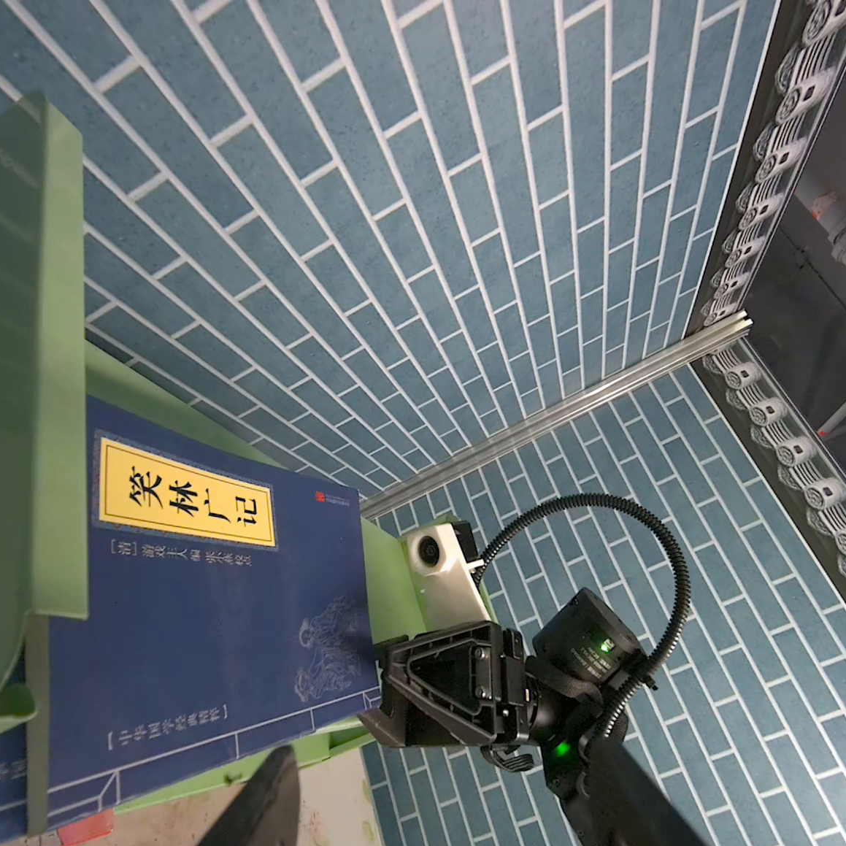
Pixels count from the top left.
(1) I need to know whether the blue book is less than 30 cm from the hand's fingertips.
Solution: yes
